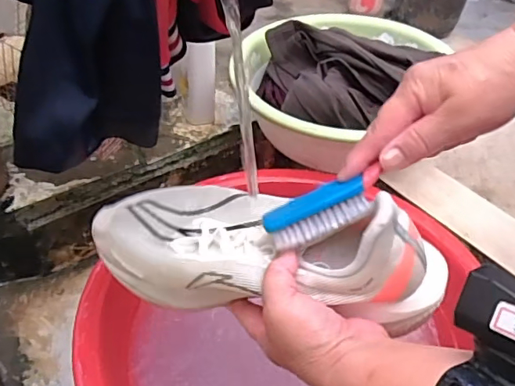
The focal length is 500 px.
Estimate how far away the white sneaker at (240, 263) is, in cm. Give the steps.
Edge pixels: (91, 228), (448, 270)
Real size across the view ≈ 28.1 cm
Apparent size = sqrt((448 - 91)^2 + (270 - 228)^2) = 359 px
Depth = focal length * real size / apparent size = 500 * 28.1 / 359 = 39.1 cm
